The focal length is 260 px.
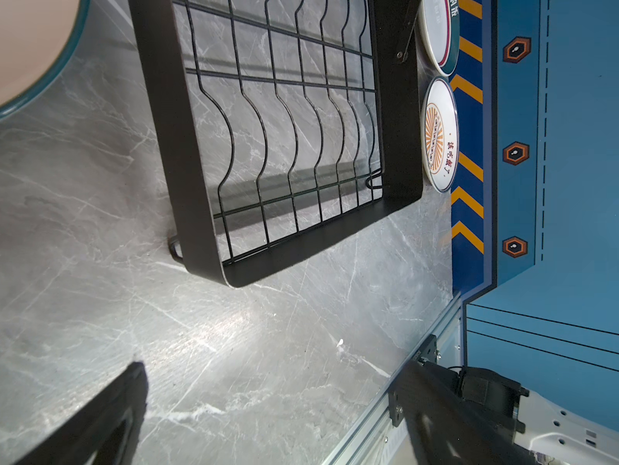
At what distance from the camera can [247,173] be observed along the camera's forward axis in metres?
0.217

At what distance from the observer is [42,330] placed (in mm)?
125

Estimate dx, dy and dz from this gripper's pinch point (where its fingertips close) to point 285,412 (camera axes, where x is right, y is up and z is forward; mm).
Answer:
(-14, -127, 177)

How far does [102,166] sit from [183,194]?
6.0 cm

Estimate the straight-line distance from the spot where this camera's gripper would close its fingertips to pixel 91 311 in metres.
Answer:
0.127

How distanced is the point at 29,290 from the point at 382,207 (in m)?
0.312

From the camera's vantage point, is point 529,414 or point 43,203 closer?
point 43,203

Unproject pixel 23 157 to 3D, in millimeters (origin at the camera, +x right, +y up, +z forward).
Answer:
(-148, 36, 116)

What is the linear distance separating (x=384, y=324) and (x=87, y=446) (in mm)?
419

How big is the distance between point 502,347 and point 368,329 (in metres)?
0.528

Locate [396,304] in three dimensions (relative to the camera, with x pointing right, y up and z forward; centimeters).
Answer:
(14.2, -11.3, 46.1)

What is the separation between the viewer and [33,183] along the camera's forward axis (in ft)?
0.390

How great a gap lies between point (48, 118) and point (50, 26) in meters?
0.042

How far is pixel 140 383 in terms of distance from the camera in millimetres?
81

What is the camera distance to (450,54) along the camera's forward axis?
1.886ft

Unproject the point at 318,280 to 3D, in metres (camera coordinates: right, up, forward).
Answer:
(0.009, -0.052, 0.303)

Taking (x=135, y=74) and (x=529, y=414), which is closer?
(x=135, y=74)

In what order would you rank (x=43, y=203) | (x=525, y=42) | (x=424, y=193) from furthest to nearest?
(x=525, y=42)
(x=424, y=193)
(x=43, y=203)

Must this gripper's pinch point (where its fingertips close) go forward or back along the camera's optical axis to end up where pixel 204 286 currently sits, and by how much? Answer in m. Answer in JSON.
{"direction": "forward", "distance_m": 0.101}

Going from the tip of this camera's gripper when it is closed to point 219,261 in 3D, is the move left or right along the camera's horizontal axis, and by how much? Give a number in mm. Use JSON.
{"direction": "left", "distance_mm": 33}

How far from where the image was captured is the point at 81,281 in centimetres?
13.7

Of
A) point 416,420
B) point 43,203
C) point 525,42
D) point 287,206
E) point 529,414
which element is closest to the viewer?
point 416,420

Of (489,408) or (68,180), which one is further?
(489,408)

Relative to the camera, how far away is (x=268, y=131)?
231 mm

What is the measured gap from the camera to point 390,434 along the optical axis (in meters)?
0.462

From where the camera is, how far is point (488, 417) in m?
0.422

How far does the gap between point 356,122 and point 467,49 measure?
1.647 ft
